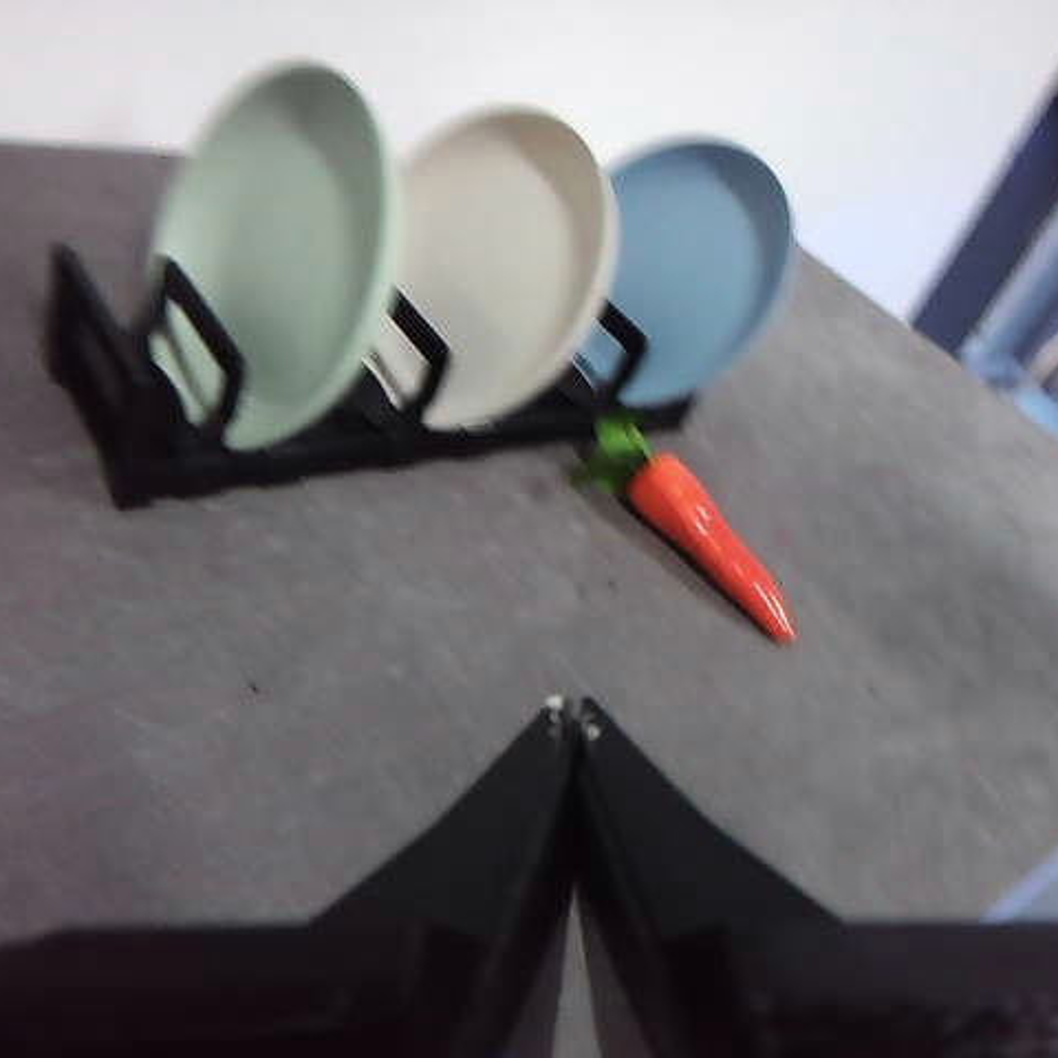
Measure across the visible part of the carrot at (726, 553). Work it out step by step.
True size ~ 13.2 cm
Opposite edges: (642, 469), (795, 622)
Apparent size = sqrt((795 - 642)**2 + (622 - 469)**2) = 216 px
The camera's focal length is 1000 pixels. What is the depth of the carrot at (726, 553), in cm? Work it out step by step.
Distance from the camera = focal length * true size / apparent size = 1000 * 13.2 / 216 = 61.1 cm
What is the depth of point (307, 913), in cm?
37.6
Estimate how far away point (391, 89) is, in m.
0.883
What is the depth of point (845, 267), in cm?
151.1
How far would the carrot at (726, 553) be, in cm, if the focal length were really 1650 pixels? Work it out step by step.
Distance from the camera = focal length * true size / apparent size = 1650 * 13.2 / 216 = 100.8 cm
